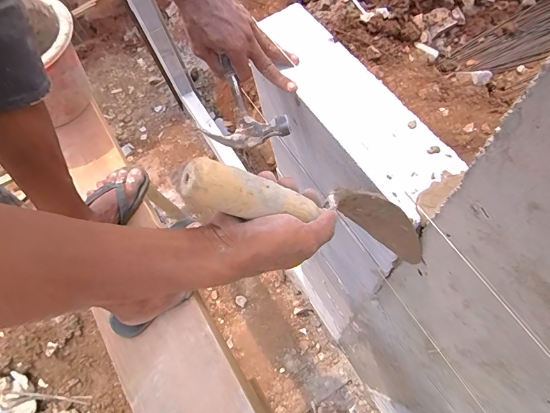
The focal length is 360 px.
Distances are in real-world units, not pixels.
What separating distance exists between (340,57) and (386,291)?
41.4cm

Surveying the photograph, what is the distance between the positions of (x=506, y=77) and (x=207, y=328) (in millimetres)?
2630

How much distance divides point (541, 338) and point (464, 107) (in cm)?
210.8

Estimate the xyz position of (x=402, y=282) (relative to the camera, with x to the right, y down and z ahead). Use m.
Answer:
(0.197, 0.118, 0.546)

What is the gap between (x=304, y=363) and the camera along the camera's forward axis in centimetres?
217.2

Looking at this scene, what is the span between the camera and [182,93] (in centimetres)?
245.7

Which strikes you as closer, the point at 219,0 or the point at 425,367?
the point at 219,0

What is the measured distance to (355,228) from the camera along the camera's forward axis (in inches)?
21.58

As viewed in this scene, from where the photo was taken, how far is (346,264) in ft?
2.48

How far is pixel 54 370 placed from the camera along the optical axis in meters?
2.08

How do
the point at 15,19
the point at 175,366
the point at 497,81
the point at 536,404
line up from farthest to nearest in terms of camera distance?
the point at 497,81, the point at 175,366, the point at 15,19, the point at 536,404

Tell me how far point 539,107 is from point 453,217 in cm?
14.7

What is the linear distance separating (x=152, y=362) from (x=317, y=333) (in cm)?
173.5

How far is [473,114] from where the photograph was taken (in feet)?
6.63

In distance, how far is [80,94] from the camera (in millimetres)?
863

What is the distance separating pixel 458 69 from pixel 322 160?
242.1 centimetres

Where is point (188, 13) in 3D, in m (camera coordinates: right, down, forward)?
(-0.097, -0.218, 0.409)

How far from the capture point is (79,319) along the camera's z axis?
2.14 meters

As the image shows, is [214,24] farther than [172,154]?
No

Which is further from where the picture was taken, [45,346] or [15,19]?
[45,346]

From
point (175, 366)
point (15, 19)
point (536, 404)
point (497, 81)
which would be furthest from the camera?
point (497, 81)

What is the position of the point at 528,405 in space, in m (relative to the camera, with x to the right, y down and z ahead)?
(0.265, 0.207, 0.363)

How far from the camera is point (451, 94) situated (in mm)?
2127
